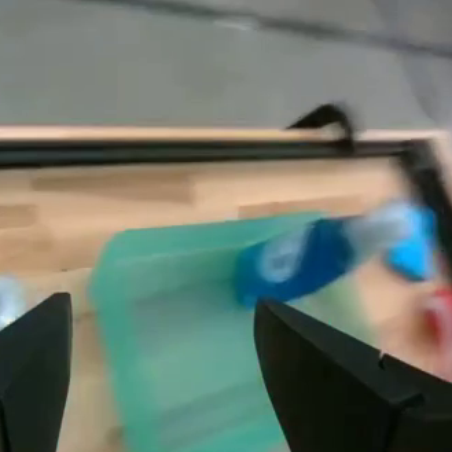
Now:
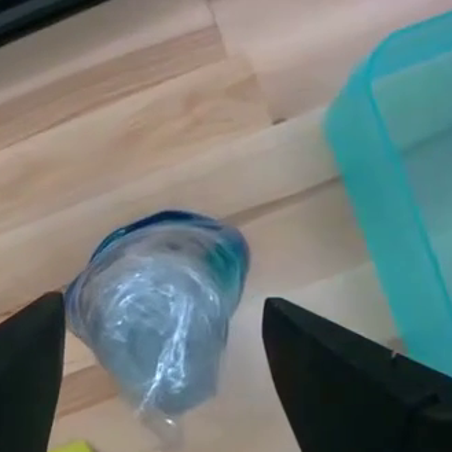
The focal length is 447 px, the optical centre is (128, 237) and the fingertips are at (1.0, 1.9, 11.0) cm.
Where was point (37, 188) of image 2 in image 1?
out of view
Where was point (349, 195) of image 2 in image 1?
[101, 325]
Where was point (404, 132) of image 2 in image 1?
[132, 291]
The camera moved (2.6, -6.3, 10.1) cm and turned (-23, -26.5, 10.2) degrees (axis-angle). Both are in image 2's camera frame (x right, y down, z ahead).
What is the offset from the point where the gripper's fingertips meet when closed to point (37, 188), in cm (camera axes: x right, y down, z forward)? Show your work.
In image 1: out of view, so can't triangulate
Depth by eye ≈ 24.9 cm
Right of the camera = (x − centre x) × depth ÷ focal length = (37 − 128) × 24.9 ÷ 447 = -5.1 cm
Down from the camera = (y − centre y) × depth ÷ focal length = (188 − 237) × 24.9 ÷ 447 = -2.7 cm
From the fingertips = (right, down, depth) − fingertips = (-5.1, -2.7, 24.9) − (1.0, 1.9, 11.0) = (-6.1, -4.6, 13.9) cm
Between the fingers? no
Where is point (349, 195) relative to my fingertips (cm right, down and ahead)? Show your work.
In image 1: (101, 325)
Lens distortion: small
Without the rotation = (101, 325) rotated by (23, 26.5, -10.2) degrees = (321, 124)
Disparity in y = 124 − 195 = -71 px
Pixels from centre = 124 − 237 = -113 px
Depth = (focal length × move down − pixels from centre × move ahead) ÷ disparity = (447 × (-6.3) − (-113) × 10.1) ÷ (-71) = (-2816.1 − (-1141.3)) ÷ (-71) = -1674.8 ÷ (-71) = 23.6 cm
Right of the camera = (x − centre x) × depth ÷ focal length = (349 − 128) × 23.6 ÷ 447 = 11.7 cm
Down from the camera = (y − centre y) × depth ÷ focal length = (195 − 237) × 23.6 ÷ 447 = -2.2 cm
From the fingertips = (right, down, depth) − fingertips = (11.7, -2.2, 23.6) − (1.0, 1.9, 11.0) = (10.7, -4.1, 12.6) cm
Between the fingers? no
